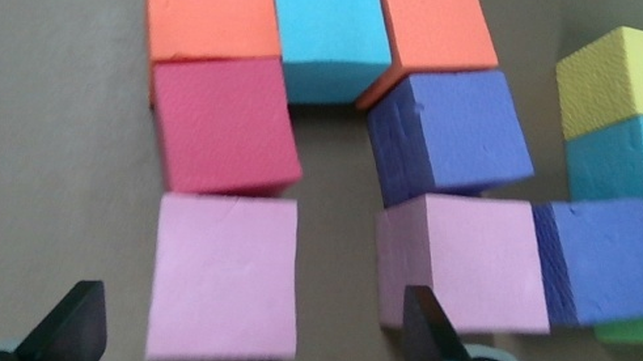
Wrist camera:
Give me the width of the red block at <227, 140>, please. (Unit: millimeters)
The width across the red block at <227, 140> works out to 58 mm.
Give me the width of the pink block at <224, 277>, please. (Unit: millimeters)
The width across the pink block at <224, 277> works out to 57 mm.
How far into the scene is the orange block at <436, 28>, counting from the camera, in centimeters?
From the viewpoint of this photo, the orange block at <436, 28> is 27.5 cm away.
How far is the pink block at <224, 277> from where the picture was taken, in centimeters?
The camera sees the pink block at <224, 277> at a depth of 20.8 cm.
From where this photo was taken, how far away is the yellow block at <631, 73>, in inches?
Along the camera's viewing axis, the yellow block at <631, 73> is 12.0 in out.
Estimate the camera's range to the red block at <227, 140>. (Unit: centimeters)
The z-distance from the camera to the red block at <227, 140> is 22.7 cm.
